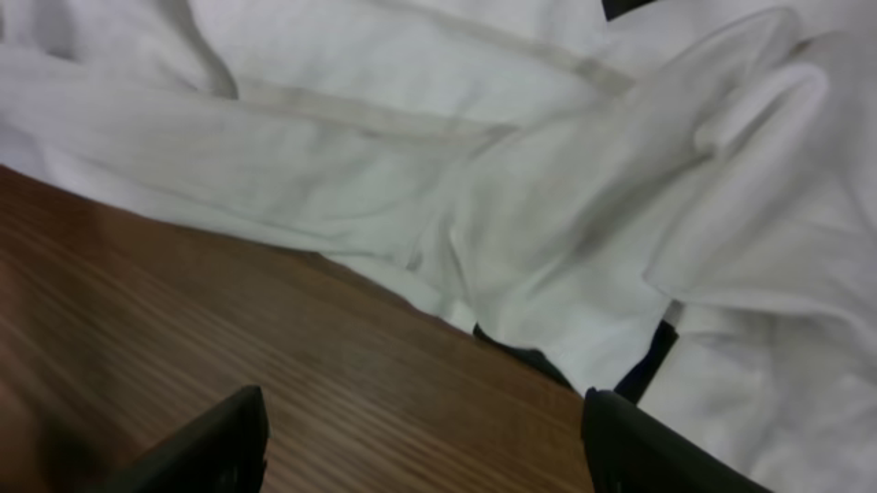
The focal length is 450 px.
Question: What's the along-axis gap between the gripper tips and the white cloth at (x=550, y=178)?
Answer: Projected onto the approach axis, the distance from the fingertips to the white cloth at (x=550, y=178) comes to 0.094 m.

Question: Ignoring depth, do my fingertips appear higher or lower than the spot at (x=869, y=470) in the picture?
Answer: The fingertips are higher in the picture.

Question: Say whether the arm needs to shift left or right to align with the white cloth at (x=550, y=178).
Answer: The lateral correction needed for the white cloth at (x=550, y=178) is to the right.

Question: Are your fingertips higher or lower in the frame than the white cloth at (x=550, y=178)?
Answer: The fingertips are lower in the frame.

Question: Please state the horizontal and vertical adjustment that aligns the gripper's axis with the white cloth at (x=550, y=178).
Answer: To line the gripper up with the white cloth at (x=550, y=178) in its own frame, it should move 0.044 m right and 0.024 m up.

